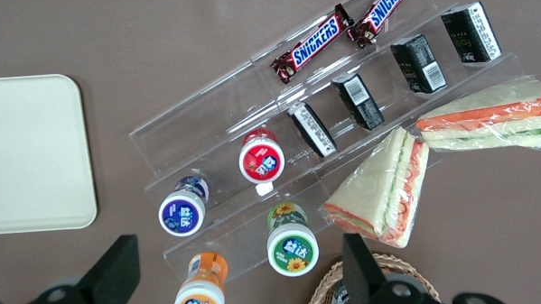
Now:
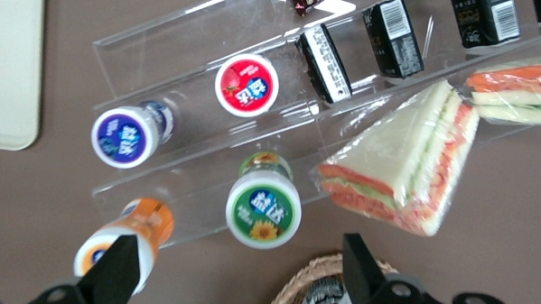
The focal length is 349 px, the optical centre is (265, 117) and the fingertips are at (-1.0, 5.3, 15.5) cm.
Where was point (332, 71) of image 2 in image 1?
[319, 135]
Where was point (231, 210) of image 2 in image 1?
[271, 255]
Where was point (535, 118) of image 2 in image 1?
[463, 147]
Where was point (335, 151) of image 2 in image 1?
[333, 192]
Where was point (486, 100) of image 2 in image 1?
[430, 137]
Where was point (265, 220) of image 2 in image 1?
[295, 257]
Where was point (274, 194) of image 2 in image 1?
[298, 239]
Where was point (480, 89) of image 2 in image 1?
[425, 130]
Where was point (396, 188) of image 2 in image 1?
[375, 223]
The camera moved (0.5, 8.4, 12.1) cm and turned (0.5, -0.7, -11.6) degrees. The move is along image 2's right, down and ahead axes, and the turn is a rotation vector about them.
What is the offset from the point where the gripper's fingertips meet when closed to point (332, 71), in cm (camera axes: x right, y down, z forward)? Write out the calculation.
Match in image 1: (319, 135)
Lens distortion: small
Corrected for the turn = (319, 135) rotated by (-0.5, 0.7, 11.6) degrees = (318, 149)
Parallax in y = 149 − 71 = 78 px
Pixels from centre = 149 − 117 = 32 px
Depth = (focal length × move down − pixels from centre × move ahead) ÷ parallax = (349 × 8.4 − 32 × 12.1) ÷ 78 = (2931.6 − 387.2) ÷ 78 = 2544.4 ÷ 78 = 32.6 cm
Right of the camera = (x − centre x) × depth ÷ focal length = (332 − 265) × 32.6 ÷ 349 = 6.3 cm
Down from the camera = (y − centre y) × depth ÷ focal length = (71 − 117) × 32.6 ÷ 349 = -4.3 cm
Offset = (right, down, depth) − fingertips = (6.3, -4.3, 32.6) − (-1.0, 5.3, 15.5) = (7.3, -9.6, 17.1) cm
Would the fingertips close on that exact spot? no
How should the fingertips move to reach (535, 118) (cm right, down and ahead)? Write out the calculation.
Match in image 1: (463, 147)
Lens distortion: small
Corrected for the turn = (463, 147) rotated by (-0.5, 0.7, 11.6) degrees = (458, 190)
Parallax in x = 458 − 535 = -77 px
Pixels from centre = 458 − 265 = 193 px
Depth = (focal length × move right − pixels from centre × move ahead) ÷ parallax = (349 × 0.5 − 193 × 12.1) ÷ (-77) = (174.5 − 2335.3) ÷ (-77) = -2160.8 ÷ (-77) = 28.1 cm
Right of the camera ≈ 21.9 cm
Down from the camera ≈ 0.1 cm
Offset = (right, down, depth) − fingertips = (21.9, 0.1, 28.1) − (-1.0, 5.3, 15.5) = (22.9, -5.2, 12.6) cm
Would the fingertips close on that exact spot? no
